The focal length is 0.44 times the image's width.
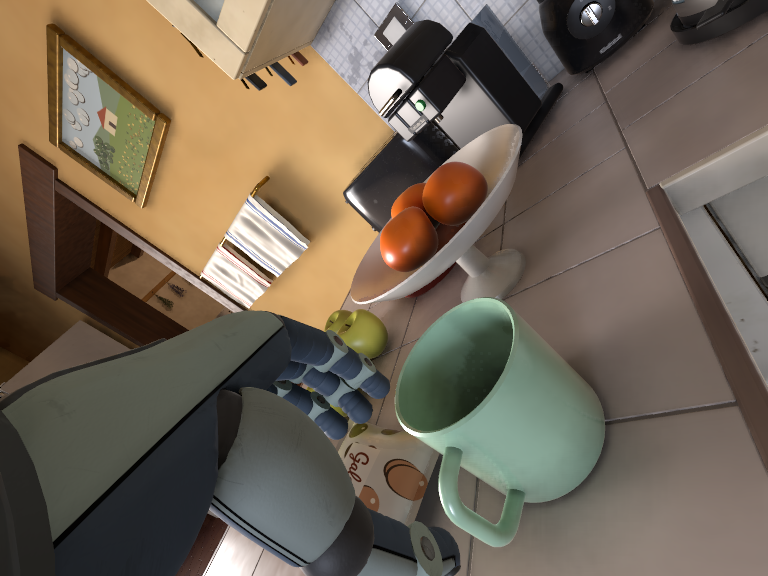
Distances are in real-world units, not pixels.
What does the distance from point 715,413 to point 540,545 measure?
129mm

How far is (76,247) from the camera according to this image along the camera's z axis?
7.274 ft

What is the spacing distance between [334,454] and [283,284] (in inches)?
64.47

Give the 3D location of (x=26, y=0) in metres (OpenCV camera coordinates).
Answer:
(-1.073, -0.863, 1.061)

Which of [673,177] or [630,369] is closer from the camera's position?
[630,369]

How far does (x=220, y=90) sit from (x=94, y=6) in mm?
395

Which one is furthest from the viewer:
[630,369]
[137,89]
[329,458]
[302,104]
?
[137,89]

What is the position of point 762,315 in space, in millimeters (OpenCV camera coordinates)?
(435, 32, 406)

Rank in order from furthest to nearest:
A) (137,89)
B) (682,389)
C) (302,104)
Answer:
(137,89), (302,104), (682,389)

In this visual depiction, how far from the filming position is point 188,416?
0.063 m

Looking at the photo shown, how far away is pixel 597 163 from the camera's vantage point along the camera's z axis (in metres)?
0.449

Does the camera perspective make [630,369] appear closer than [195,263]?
Yes

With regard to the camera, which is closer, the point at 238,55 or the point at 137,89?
the point at 238,55

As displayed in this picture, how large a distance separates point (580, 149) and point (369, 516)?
567 millimetres

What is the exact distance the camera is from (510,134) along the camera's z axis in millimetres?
384

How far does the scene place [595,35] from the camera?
613 mm

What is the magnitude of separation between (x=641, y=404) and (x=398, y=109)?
59.7 centimetres

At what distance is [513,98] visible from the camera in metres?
0.648

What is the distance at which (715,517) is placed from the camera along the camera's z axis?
17.2 centimetres

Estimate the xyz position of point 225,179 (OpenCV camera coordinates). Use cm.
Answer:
(-59.0, -40.4, 131.6)

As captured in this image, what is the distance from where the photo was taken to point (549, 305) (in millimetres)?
352

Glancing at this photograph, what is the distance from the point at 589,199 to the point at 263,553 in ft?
1.990

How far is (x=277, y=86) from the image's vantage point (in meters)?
1.020
